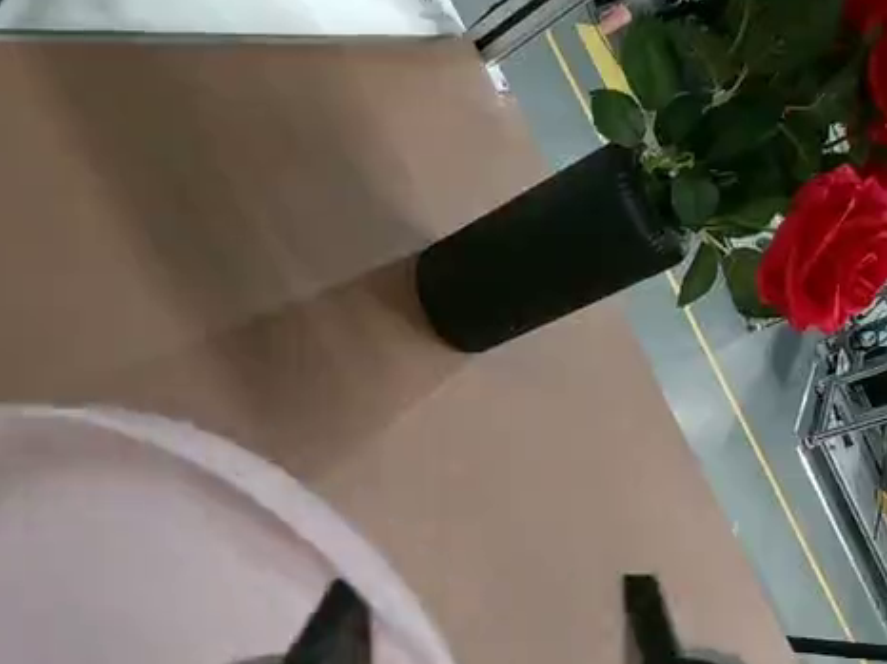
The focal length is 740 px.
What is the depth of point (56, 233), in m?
0.360
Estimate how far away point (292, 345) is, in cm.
45.2
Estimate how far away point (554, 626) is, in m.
0.556
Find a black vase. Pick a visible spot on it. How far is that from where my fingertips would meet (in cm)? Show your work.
Where the fingertips would meet: at (502, 600), depth ≈ 15.6 cm
Black vase: at (581, 238), depth ≈ 49.1 cm
Ahead = object depth - fingertip depth = 49.1 - 15.6 = 33.5 cm
Right of the fingertips ≈ 3.4 cm
Down from the fingertips ≈ -12.3 cm
Distance = √(ahead² + right² + down²) = √(33.5² + 3.4² + (-12.3)²) = 35.8 cm
